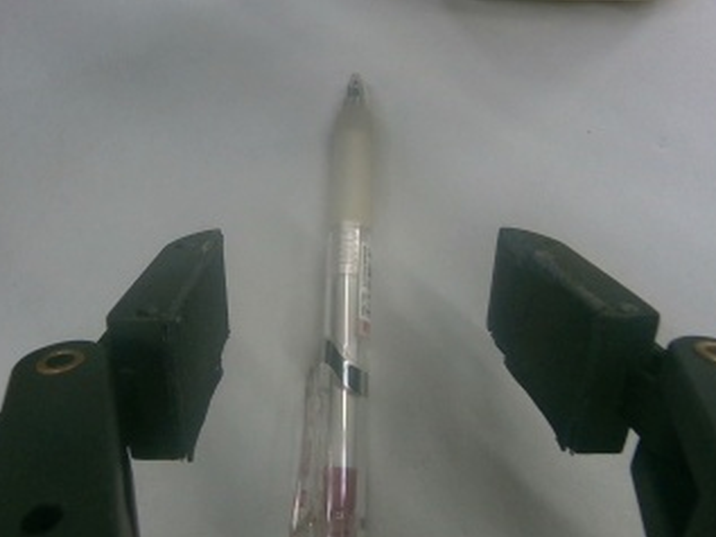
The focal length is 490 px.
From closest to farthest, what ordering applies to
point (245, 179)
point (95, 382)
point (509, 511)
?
point (95, 382) → point (509, 511) → point (245, 179)

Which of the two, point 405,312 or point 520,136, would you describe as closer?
point 405,312

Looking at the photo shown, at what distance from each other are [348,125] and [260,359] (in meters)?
0.073

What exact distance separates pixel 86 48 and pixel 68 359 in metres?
0.149

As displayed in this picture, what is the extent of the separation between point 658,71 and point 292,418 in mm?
149

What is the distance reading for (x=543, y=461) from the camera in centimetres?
11.2

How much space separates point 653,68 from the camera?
0.156 metres

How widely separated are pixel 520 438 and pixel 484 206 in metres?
0.061

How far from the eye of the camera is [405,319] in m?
0.126

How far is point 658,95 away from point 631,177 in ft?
0.103

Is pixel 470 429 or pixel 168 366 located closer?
pixel 168 366

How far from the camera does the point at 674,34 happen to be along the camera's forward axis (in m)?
0.161

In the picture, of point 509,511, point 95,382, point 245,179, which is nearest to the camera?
point 95,382

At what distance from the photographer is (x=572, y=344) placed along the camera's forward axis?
0.259ft

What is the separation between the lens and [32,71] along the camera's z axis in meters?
0.164

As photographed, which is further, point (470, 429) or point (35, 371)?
point (470, 429)

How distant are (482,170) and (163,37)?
120mm

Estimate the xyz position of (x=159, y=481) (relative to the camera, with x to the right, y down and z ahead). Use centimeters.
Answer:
(-4.6, 5.0, 11.1)

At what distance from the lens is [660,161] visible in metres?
0.142

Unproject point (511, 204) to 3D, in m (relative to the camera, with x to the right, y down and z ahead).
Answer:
(0.042, -0.018, 0.138)

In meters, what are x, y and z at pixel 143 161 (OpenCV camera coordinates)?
(-0.066, -0.033, 0.147)

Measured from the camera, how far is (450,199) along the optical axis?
0.139 meters

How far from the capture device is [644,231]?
0.440 ft
